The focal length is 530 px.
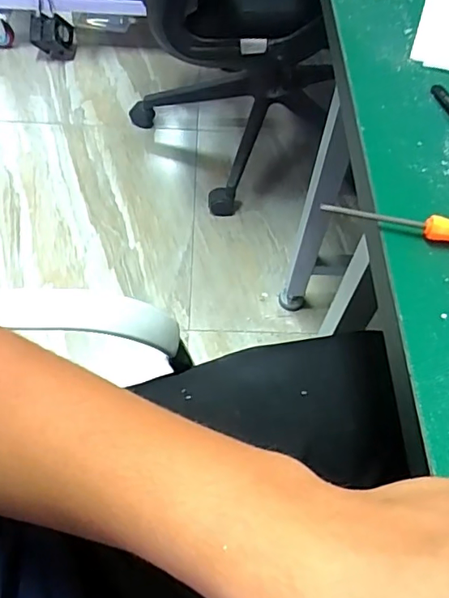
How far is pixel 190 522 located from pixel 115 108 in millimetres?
1412

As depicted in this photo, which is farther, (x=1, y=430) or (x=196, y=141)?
(x=196, y=141)

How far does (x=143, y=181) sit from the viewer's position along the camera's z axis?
4.432 feet

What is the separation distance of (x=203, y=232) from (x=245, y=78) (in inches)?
15.14

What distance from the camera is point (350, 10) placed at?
35.8 cm

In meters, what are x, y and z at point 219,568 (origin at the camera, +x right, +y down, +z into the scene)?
(-0.002, 0.077, 0.153)

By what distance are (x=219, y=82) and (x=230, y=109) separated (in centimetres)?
19.6

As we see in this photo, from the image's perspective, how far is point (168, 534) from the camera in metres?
0.17

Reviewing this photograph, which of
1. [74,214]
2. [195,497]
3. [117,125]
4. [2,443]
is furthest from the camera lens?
[117,125]

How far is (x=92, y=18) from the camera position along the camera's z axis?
156.4 centimetres

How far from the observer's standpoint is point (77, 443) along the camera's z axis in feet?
0.66

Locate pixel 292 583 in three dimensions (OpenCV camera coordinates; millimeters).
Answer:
(18, 76, 143)

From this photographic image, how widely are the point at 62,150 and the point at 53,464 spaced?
129.7 cm

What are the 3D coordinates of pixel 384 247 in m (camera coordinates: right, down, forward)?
(0.075, -0.024, 0.244)

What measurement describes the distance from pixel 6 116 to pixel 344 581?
1584mm

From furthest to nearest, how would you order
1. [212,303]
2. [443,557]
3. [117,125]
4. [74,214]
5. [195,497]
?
[117,125] > [74,214] > [212,303] > [195,497] > [443,557]

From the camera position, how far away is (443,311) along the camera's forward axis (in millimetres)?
226

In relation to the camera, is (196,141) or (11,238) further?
(196,141)

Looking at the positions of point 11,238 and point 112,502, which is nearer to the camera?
point 112,502

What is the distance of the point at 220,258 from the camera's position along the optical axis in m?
1.20

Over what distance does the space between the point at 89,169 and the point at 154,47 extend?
0.57m

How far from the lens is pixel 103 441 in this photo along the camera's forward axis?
0.649ft

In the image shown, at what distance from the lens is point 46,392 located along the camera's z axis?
0.23 m
